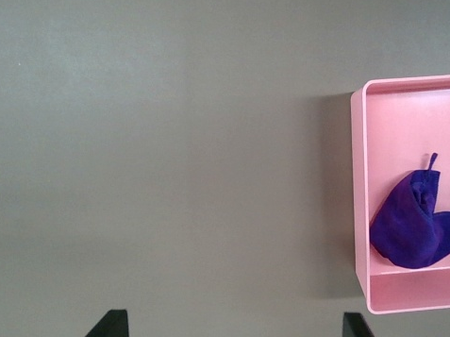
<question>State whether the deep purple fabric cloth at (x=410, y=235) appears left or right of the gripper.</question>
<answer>right</answer>
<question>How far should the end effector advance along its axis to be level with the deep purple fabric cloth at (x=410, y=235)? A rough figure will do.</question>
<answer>around 15 inches</answer>
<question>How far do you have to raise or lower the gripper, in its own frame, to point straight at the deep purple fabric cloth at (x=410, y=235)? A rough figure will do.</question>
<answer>2 inches down</answer>
